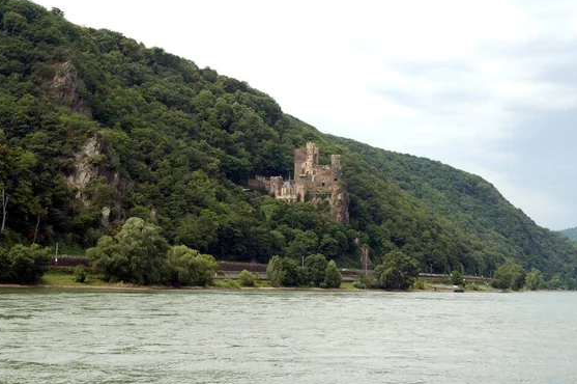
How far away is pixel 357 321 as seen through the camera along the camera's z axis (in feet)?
244

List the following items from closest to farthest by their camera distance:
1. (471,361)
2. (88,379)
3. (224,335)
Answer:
(88,379)
(471,361)
(224,335)

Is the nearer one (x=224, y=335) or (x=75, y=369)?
(x=75, y=369)

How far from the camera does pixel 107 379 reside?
3766 cm

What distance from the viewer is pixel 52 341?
159ft

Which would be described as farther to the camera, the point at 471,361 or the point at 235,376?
the point at 471,361

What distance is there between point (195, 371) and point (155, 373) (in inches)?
83.0

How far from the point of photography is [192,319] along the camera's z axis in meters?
67.0

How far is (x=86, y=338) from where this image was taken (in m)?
50.9

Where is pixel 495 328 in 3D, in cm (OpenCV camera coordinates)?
(1826, 1201, 7256)

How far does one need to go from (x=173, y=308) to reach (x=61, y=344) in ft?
97.7

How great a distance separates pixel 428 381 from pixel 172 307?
4250 cm

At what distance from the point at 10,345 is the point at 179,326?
16.4 meters

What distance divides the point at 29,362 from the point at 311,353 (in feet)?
54.2

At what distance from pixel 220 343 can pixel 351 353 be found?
8602 mm

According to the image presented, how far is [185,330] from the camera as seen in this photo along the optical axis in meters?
58.4

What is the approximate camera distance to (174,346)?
49.8m

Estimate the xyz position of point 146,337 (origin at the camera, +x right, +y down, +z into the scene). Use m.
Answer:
(-9.12, 9.35, 53.07)

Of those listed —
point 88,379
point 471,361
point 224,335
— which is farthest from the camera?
point 224,335

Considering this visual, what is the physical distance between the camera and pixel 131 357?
146 feet

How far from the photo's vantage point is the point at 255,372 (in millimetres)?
41699

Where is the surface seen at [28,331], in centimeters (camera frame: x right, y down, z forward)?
(-1642, 880, 5223)

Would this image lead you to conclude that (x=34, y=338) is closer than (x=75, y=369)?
No
